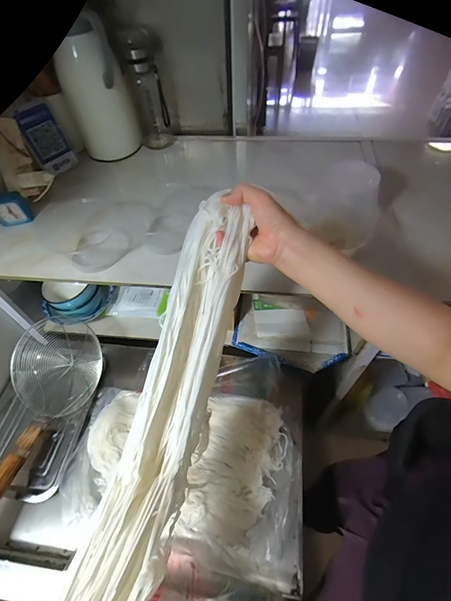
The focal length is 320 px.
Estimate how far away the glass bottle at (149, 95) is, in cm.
74.8
